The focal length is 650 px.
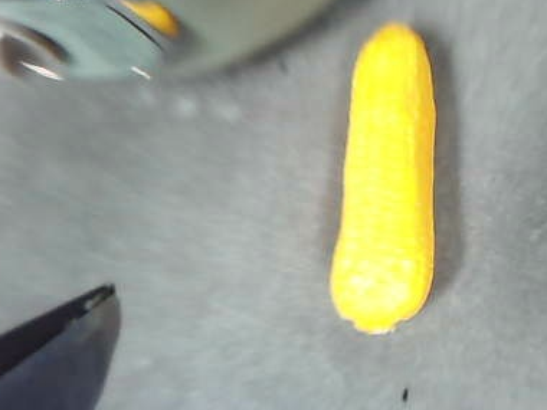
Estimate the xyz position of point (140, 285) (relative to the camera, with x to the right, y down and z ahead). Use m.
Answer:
(-0.064, 0.039, 0.329)

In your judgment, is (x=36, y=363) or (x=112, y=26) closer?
(x=36, y=363)

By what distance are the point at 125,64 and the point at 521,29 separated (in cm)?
17.7

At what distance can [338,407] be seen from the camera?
0.941 ft

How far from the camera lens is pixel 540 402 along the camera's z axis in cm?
25.9

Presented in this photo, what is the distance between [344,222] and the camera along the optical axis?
0.27m

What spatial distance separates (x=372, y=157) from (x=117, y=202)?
14.3cm

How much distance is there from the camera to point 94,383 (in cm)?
11.6

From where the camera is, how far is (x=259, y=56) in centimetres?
33.3

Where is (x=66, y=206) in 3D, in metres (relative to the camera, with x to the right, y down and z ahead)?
(-0.105, 0.000, 0.351)

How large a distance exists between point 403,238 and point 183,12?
0.12 meters

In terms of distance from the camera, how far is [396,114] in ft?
0.87

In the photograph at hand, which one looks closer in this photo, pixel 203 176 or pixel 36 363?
pixel 36 363

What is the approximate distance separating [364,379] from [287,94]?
14.1 cm

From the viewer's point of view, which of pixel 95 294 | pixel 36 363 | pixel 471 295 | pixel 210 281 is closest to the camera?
pixel 36 363

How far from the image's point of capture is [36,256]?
35.1 cm

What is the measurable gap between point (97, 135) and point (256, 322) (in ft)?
0.44

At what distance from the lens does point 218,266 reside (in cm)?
31.8

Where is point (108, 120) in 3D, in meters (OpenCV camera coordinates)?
(-0.086, -0.045, 0.354)

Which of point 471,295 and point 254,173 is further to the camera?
point 254,173

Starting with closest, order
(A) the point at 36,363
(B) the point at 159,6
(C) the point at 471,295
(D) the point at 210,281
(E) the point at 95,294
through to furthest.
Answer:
(A) the point at 36,363, (E) the point at 95,294, (B) the point at 159,6, (C) the point at 471,295, (D) the point at 210,281

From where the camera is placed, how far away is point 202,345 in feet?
1.03

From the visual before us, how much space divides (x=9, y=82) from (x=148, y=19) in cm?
16.1
